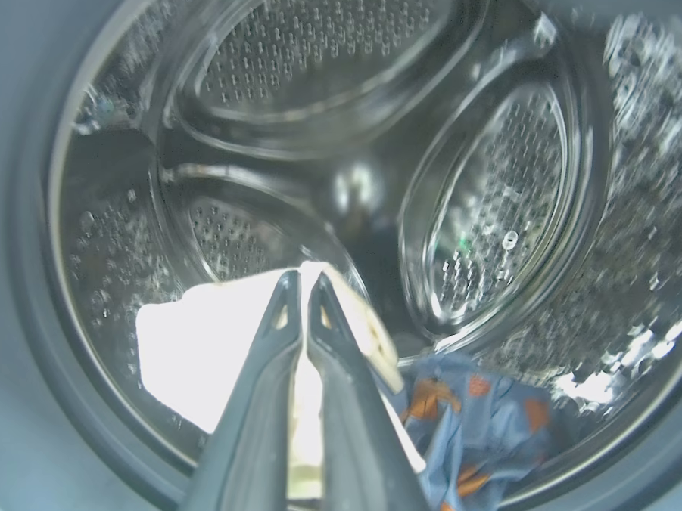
The z-distance from the camera to pixel (x=34, y=314) is 17.0 centimeters.
Pixel (x=33, y=344) is at a depth of 17.0 centimeters.
Between pixel (x=7, y=398) and pixel (x=103, y=444), the one lying at greater depth is pixel (x=103, y=444).
In this image, the depth of pixel (x=56, y=354) is roughly 18.4 centimeters.
The distance from the camera to pixel (x=147, y=490) is 20.8 centimeters.
Relative to the camera, pixel (x=54, y=448) sits at a depth of 17.1 centimeters.
